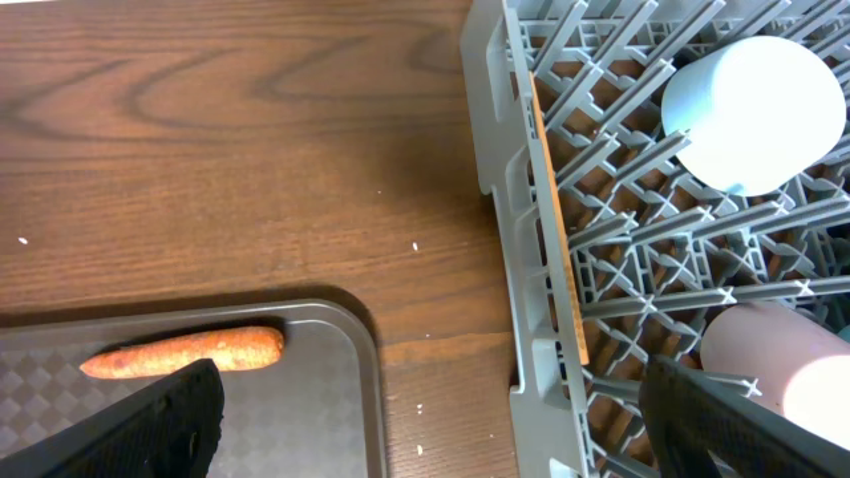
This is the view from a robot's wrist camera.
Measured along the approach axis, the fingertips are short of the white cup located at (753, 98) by 230 mm.
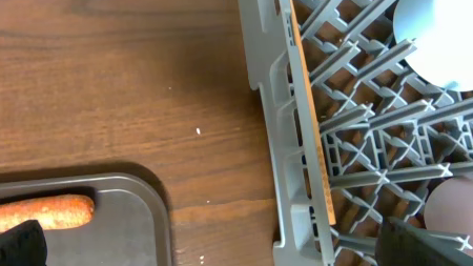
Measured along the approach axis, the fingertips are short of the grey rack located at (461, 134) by 241 mm.
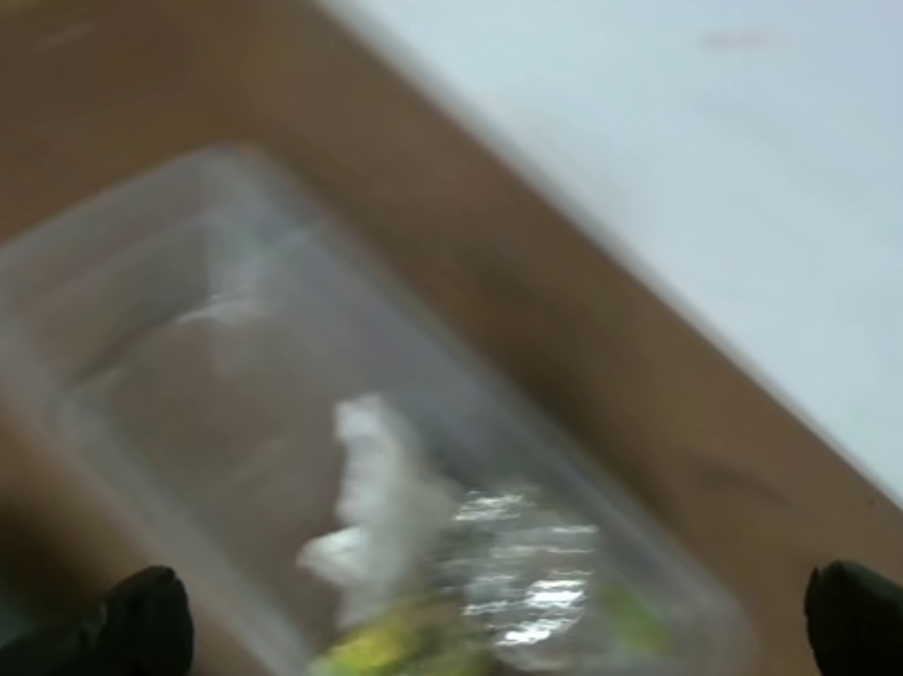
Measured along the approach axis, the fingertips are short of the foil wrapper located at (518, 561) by 160 mm.
